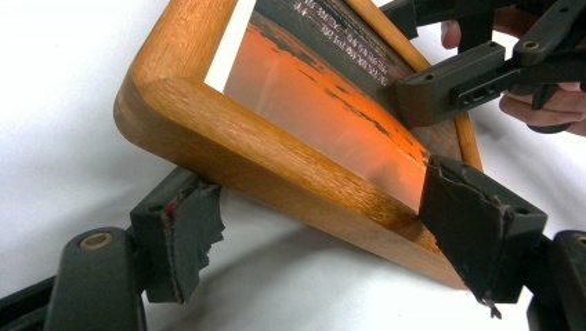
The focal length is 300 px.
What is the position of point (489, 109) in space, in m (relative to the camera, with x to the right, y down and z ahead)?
(0.166, -0.047, 0.251)

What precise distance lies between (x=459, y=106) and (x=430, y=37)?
178 mm

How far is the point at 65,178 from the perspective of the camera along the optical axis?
99 millimetres

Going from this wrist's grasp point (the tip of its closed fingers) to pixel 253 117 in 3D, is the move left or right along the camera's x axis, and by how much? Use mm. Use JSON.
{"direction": "left", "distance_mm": 19}

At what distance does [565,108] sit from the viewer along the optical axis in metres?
0.160

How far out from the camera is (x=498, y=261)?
0.065 meters

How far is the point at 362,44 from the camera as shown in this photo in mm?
136

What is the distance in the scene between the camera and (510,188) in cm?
20.9

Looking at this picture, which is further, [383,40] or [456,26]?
[456,26]

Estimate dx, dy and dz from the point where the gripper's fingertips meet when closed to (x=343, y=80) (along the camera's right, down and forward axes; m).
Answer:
(0.010, -0.040, 0.002)

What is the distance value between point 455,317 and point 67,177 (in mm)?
170

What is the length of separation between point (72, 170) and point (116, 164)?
0.043 ft

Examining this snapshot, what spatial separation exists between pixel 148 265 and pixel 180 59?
45 millimetres

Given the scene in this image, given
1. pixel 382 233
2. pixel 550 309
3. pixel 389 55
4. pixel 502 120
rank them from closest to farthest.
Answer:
pixel 550 309, pixel 382 233, pixel 389 55, pixel 502 120

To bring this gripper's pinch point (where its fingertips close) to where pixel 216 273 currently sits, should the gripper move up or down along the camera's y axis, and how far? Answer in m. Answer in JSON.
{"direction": "down", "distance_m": 0.031}

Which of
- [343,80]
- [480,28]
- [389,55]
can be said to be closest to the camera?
[343,80]

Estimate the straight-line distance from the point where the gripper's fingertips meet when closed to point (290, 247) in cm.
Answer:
2.9

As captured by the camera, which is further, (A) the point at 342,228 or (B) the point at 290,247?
(B) the point at 290,247

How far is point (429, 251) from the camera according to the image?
0.319ft

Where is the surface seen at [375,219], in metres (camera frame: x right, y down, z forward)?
(0.025, 0.017, 0.093)

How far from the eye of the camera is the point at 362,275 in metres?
0.129

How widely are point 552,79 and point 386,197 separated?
89mm

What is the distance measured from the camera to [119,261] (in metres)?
0.054

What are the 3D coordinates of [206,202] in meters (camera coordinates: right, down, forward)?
(-0.021, 0.009, 0.074)

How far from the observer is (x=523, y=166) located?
23.1 centimetres

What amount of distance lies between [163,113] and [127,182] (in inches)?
2.24

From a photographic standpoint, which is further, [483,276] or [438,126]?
[438,126]
